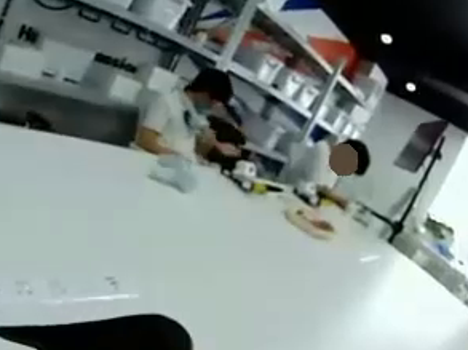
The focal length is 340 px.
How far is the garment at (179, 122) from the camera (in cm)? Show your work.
True size ≈ 31.7 cm
Endpoints: (154, 101), (195, 136)
Size in pixels = √((195 − 154)² + (136 − 101)²) = 54 px
Distance = focal length × true size ÷ size in pixels = 340 × 31.7 ÷ 54 = 199.6 cm
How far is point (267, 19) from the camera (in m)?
2.46
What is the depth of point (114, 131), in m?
2.72
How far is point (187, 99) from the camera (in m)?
1.93
